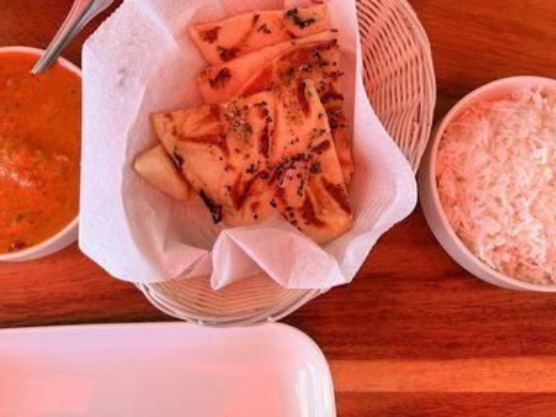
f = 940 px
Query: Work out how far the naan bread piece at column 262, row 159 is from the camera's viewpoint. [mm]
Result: 539
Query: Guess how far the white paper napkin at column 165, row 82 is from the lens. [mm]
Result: 548
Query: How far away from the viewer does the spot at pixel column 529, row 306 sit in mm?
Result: 570
